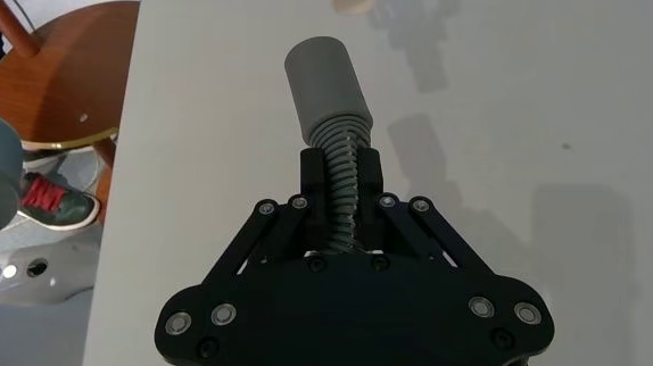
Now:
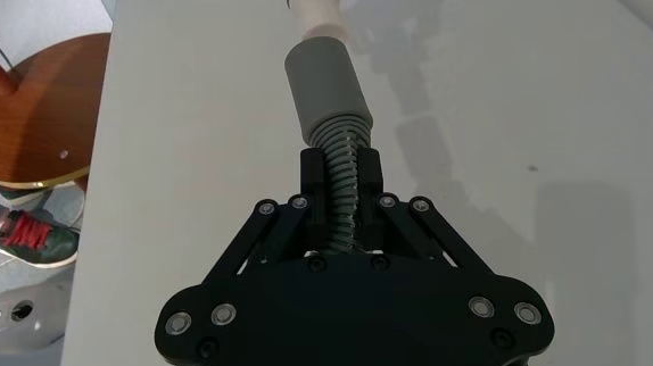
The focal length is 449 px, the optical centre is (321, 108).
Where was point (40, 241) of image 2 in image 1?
[54, 204]
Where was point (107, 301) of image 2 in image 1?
[136, 251]
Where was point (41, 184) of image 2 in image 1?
[60, 146]
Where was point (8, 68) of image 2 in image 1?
[31, 31]
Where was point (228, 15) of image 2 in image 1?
out of view
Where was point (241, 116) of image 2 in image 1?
[271, 81]
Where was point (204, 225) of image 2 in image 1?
[232, 184]
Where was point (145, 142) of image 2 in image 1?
[174, 101]
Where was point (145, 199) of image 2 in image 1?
[174, 156]
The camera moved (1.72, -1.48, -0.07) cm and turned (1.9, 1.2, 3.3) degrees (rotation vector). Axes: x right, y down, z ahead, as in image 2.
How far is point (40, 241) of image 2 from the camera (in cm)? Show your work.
Match in image 1: (54, 204)
Lens distortion: small
Corrected for the turn = (54, 204) rotated by (-1.9, -1.2, -3.3) degrees = (45, 237)
Disparity in x = 45 - 40 = 5 px, too small to triangulate
Depth by eye: about 121.6 cm
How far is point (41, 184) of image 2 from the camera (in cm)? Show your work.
Match in image 1: (60, 146)
Lens distortion: small
Corrected for the turn = (60, 146) rotated by (-1.9, -1.2, -3.3) degrees = (49, 177)
Disparity in x = 49 - 41 = 8 px, too small to triangulate
Depth by eye: about 80.0 cm
